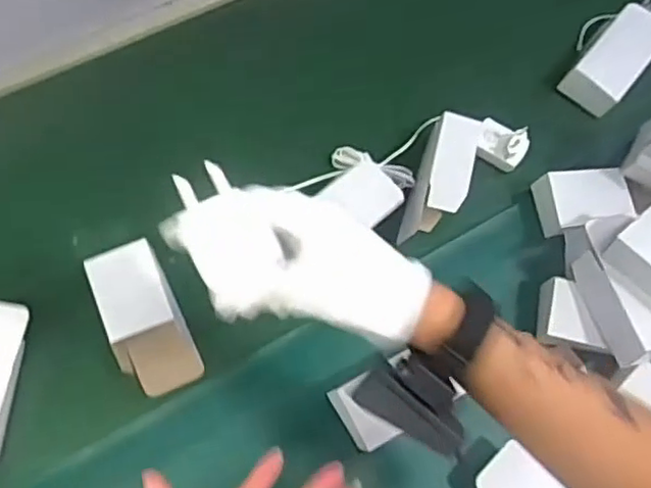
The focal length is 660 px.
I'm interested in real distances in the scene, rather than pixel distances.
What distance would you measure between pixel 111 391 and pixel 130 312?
8.4cm

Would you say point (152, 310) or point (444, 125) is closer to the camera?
point (152, 310)

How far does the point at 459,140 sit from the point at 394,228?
0.385 ft

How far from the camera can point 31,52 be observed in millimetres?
766

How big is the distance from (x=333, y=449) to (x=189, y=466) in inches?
5.84

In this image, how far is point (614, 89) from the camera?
798 mm

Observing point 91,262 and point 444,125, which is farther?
point 444,125

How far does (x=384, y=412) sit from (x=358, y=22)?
85.5 cm

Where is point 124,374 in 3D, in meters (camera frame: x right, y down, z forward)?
(-0.200, 0.130, 0.654)

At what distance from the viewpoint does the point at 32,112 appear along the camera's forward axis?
0.79 metres

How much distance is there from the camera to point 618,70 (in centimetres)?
80.1

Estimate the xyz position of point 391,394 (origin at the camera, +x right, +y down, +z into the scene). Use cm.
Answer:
(3.7, 8.5, 36.9)

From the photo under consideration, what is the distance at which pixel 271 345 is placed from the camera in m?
0.63

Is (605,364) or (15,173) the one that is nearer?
(605,364)

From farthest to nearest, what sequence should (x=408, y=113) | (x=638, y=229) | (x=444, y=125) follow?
1. (x=408, y=113)
2. (x=444, y=125)
3. (x=638, y=229)

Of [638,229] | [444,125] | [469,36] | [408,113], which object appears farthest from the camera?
[408,113]

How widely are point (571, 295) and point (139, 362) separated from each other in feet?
1.46

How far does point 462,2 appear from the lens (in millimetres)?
959

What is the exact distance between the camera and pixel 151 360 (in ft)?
2.15

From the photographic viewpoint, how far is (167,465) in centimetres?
65.5

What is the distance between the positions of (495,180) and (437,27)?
321 millimetres

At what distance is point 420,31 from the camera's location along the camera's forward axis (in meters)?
1.02

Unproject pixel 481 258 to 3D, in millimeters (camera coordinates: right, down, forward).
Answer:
(174, 17, 741)
